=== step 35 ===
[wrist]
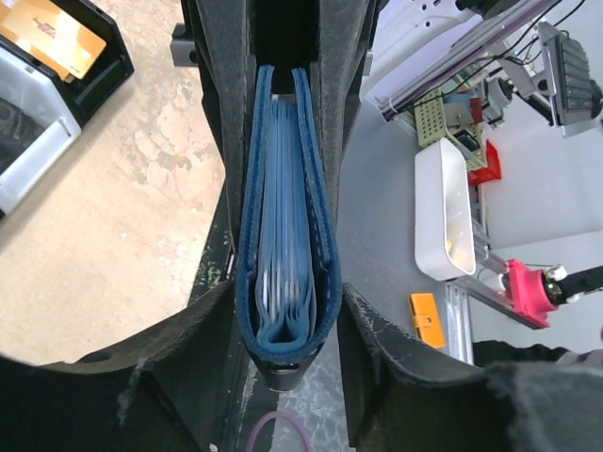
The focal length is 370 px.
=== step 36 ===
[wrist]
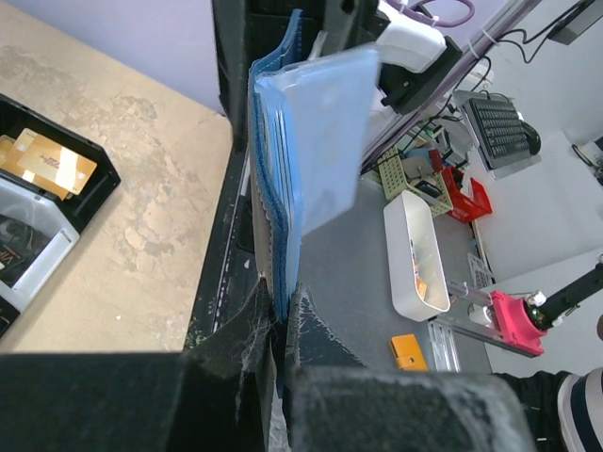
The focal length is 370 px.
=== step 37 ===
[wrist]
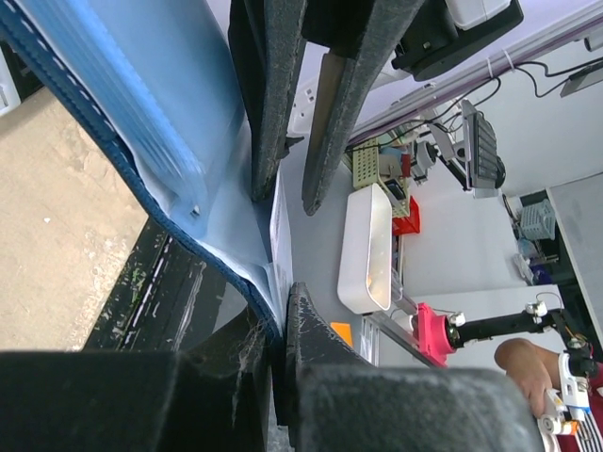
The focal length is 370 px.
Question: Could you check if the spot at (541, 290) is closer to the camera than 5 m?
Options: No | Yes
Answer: Yes

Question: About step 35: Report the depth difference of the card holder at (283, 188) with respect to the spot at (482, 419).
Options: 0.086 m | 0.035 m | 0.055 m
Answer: 0.055 m

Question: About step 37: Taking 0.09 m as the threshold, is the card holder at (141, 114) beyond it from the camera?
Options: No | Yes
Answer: No

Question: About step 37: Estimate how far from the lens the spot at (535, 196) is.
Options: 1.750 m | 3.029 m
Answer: 3.029 m

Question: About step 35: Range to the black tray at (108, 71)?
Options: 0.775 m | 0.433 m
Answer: 0.433 m

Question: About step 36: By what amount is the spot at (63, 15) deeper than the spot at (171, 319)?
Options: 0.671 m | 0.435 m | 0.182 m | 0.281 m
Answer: 0.182 m

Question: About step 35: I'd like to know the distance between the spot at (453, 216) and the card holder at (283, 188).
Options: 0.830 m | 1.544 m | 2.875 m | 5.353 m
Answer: 0.830 m

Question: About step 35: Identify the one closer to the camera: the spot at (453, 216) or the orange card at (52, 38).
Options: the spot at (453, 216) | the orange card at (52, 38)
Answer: the orange card at (52, 38)

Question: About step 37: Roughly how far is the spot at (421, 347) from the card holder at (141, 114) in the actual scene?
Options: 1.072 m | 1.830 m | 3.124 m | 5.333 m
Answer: 1.072 m

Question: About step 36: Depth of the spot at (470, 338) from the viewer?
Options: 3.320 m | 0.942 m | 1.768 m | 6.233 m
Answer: 0.942 m

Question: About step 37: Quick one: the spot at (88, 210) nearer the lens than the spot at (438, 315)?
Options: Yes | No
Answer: Yes

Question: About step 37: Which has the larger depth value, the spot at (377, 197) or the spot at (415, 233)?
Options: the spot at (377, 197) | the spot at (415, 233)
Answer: the spot at (415, 233)

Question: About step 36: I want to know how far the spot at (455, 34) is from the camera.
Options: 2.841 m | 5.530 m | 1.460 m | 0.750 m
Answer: 0.750 m

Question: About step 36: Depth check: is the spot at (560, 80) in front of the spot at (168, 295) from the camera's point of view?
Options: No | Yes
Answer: No

